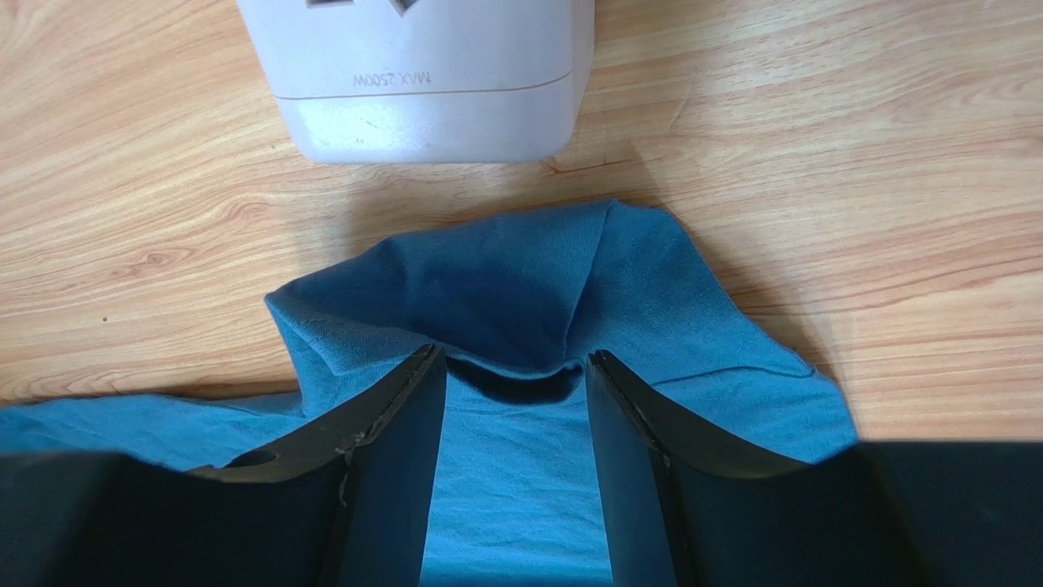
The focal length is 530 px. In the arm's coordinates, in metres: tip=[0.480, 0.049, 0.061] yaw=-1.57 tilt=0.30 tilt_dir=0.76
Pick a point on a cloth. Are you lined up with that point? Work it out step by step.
Cloth: at (541, 286)
Going straight down, the gripper lands at: (529, 298)
Gap right in the image ≈ 0.003 m
Gap up in the image ≈ 0.005 m
Image right, in the arm's axes = (cos(yaw), sin(yaw)) = (cos(-1.57), sin(-1.57)) = (0.001, -1.000)
Image up, in the arm's axes = (-sin(yaw), cos(yaw)) = (1.000, 0.001)
Move = gap right · image right + gap up · image up = 0.003 · (0.001, -1.000) + 0.005 · (1.000, 0.001) = (0.005, -0.003) m
Goal = tip + move = (0.480, 0.049) + (0.005, -0.003) = (0.485, 0.046) m
Distance to move = √(0.005² + (-0.003)²) = 0.006 m
Lined up (within 0.02 m)? 0.006 < 0.02, so yes
